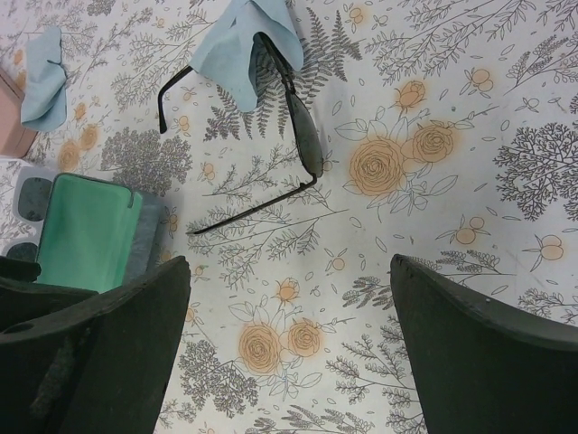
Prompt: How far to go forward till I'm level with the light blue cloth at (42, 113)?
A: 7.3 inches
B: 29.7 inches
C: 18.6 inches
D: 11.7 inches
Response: D: 11.7 inches

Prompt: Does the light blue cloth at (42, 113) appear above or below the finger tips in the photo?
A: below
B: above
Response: B: above

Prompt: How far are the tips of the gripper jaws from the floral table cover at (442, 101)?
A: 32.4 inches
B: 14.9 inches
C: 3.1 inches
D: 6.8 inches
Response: D: 6.8 inches

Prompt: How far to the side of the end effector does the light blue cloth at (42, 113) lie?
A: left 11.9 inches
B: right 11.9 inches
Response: A: left 11.9 inches

